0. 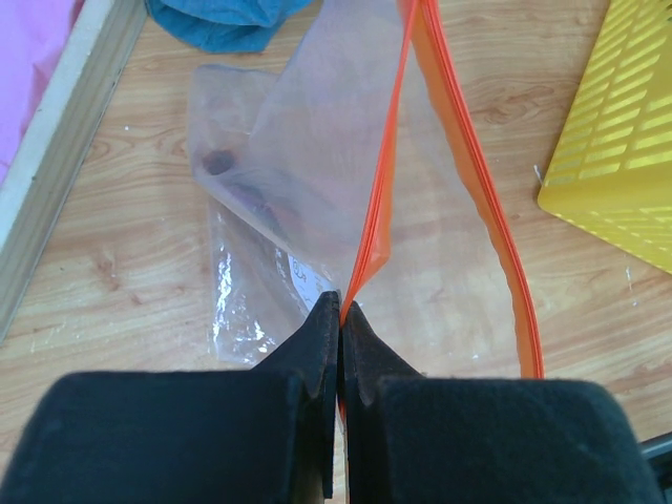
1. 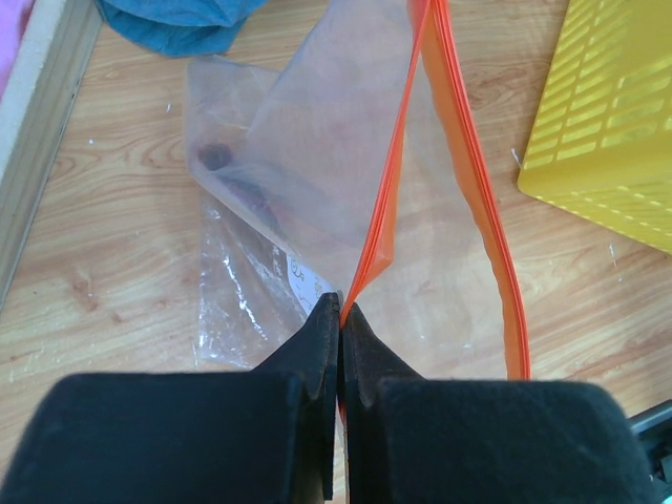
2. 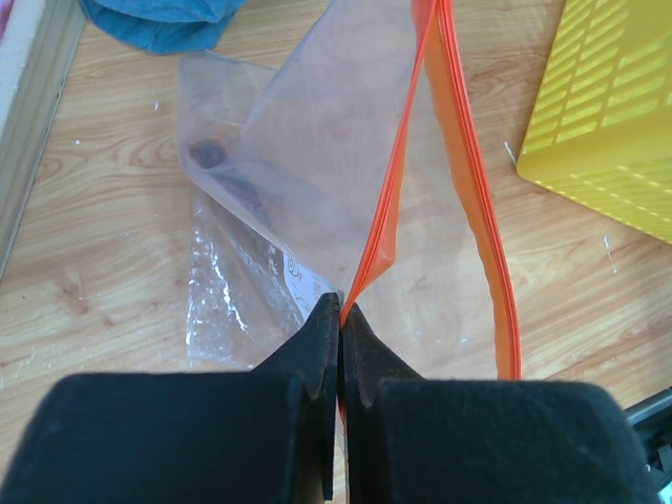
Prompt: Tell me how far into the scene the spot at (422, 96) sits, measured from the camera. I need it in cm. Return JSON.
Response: {"result_cm": 37.2}

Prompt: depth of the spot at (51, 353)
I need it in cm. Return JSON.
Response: {"result_cm": 30.5}

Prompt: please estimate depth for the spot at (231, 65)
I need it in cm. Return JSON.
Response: {"result_cm": 33.3}

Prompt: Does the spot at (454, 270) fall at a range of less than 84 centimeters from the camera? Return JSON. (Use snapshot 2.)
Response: {"result": true}

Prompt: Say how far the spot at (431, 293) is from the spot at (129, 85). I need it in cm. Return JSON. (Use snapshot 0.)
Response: {"result_cm": 31.1}

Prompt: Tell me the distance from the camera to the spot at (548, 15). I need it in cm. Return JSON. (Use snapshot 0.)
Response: {"result_cm": 40.1}

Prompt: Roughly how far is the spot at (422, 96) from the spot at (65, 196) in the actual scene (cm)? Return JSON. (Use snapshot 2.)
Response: {"result_cm": 30.6}

